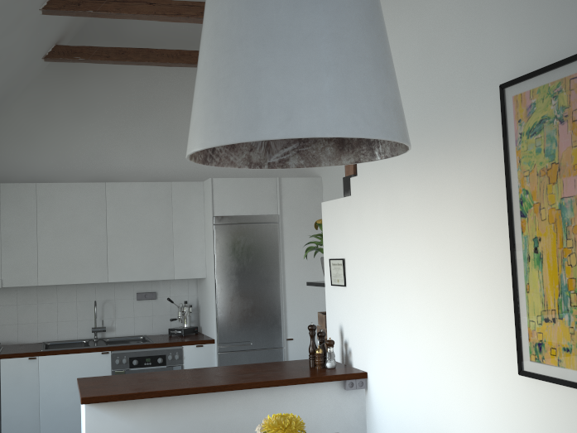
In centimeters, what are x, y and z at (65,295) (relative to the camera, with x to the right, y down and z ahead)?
(-210, 75, 689)

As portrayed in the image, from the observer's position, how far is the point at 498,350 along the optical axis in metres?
3.15

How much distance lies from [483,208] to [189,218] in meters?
4.01

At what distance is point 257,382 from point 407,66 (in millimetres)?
1964

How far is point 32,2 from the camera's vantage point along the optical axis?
500 centimetres

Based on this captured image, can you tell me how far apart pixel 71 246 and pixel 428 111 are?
3.93 m

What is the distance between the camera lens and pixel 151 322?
23.3ft

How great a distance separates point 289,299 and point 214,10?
4.84 m

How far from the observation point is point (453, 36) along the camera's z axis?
3.44 m

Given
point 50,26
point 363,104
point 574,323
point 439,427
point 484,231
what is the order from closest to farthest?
1. point 363,104
2. point 574,323
3. point 484,231
4. point 439,427
5. point 50,26

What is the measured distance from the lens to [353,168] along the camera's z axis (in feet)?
15.4

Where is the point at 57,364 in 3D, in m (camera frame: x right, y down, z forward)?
(-1.94, 1.24, 6.13)

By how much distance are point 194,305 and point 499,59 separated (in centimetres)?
480

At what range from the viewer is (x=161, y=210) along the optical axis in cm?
675

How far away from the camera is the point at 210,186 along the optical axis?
6602 millimetres

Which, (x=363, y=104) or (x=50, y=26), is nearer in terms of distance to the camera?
(x=363, y=104)

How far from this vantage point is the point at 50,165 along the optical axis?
6922mm

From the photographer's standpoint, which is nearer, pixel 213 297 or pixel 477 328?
pixel 477 328

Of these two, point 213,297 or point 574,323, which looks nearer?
point 574,323

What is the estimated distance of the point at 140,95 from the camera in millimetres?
7221

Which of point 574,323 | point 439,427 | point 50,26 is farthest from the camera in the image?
point 50,26

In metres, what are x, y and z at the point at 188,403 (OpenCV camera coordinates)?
(-0.57, 1.06, 4.18)

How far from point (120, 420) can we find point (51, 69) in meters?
4.09
